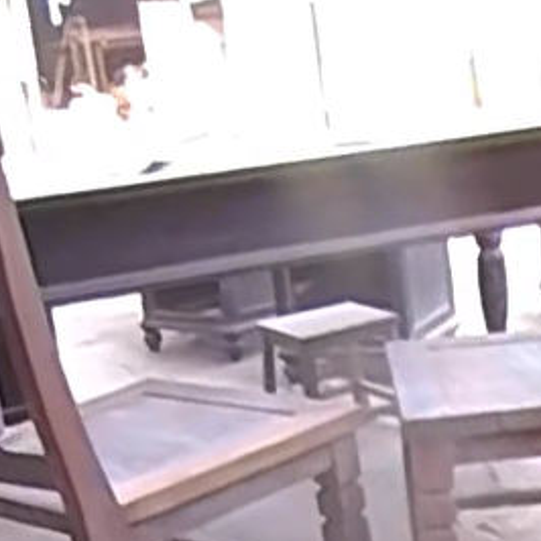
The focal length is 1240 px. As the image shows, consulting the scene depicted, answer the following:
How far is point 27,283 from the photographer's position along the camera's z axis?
1366 mm

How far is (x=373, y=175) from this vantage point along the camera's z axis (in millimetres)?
2032

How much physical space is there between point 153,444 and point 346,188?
568mm

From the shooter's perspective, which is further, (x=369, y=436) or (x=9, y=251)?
(x=369, y=436)

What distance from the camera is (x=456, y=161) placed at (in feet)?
6.939

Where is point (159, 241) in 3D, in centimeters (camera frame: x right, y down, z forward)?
(-16.6, -4.3, 187.6)

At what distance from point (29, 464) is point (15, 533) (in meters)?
0.759

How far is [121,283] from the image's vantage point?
1.857 meters

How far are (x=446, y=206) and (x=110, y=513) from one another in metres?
0.982

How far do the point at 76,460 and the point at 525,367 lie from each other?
0.717 metres

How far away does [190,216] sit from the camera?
1.892 m

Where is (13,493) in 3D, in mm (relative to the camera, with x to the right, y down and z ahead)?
(-323, 280, 1549)

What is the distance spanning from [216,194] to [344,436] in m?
0.459

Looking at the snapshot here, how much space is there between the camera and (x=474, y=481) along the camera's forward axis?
8.500 feet

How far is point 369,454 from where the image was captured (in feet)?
7.452

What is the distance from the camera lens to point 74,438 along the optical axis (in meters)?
1.396

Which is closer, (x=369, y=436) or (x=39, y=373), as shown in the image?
(x=39, y=373)

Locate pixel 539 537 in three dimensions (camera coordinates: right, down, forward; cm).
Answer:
(51.6, 51.1, 231.8)

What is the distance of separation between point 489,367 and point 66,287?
624 mm

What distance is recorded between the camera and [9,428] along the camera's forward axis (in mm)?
1463
